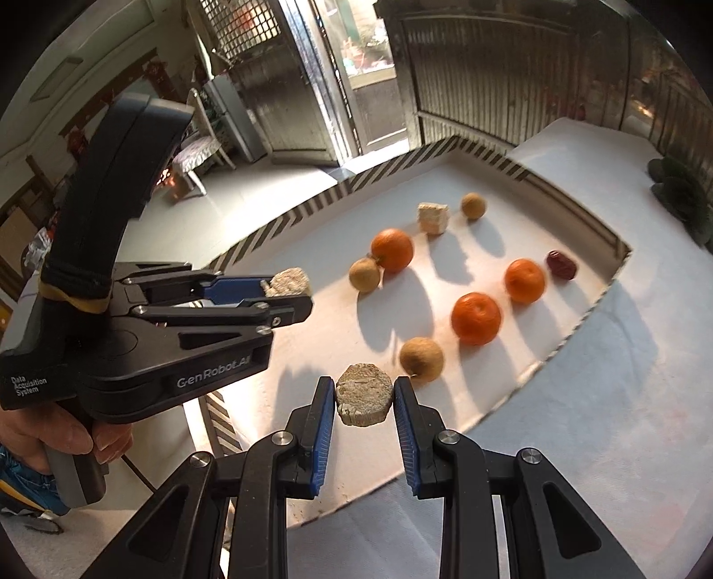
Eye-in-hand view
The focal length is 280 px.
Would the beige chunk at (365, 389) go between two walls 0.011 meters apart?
no

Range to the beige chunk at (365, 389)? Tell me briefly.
Looks like 0.114 meters.

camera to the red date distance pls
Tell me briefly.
It's about 0.166 meters away.

